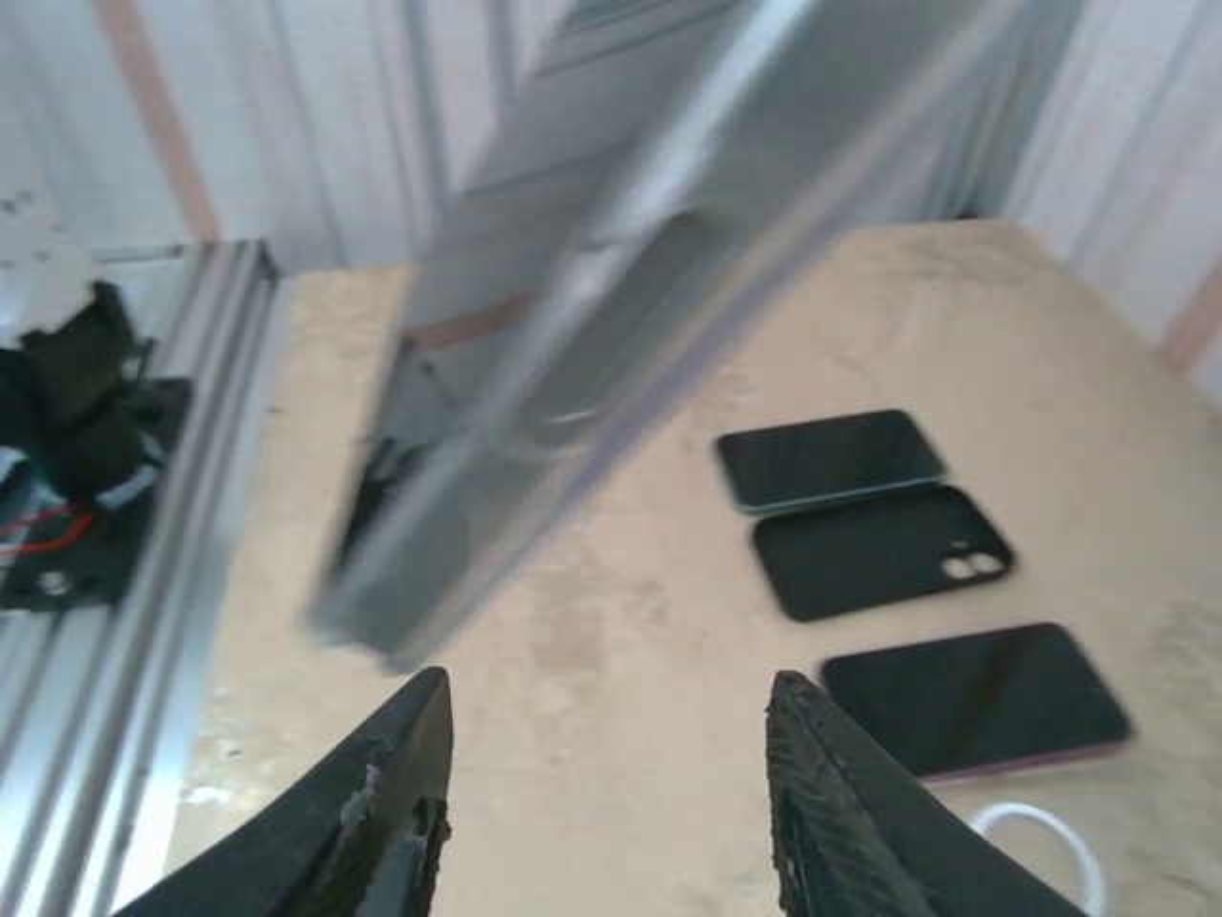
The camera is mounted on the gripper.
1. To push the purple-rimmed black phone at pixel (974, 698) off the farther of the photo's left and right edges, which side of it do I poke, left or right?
Right.
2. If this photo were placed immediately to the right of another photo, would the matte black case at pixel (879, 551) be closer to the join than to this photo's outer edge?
No.
